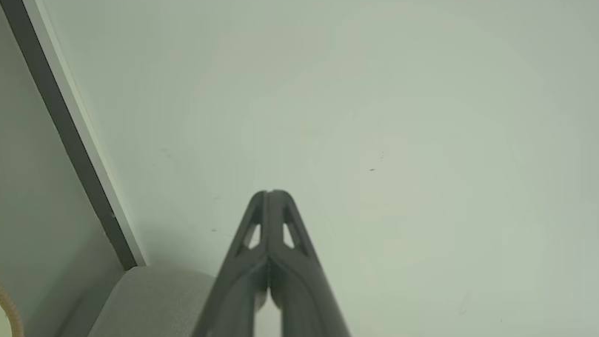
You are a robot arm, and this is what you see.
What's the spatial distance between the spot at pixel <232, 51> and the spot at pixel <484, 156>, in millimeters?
424 mm

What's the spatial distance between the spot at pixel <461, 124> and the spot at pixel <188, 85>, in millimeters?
434 mm

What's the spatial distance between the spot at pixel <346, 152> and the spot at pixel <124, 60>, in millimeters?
395 mm

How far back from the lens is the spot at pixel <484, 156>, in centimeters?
57.3 cm

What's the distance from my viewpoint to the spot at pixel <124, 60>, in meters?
0.566 m

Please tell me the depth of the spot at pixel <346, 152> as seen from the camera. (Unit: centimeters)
60.3 cm

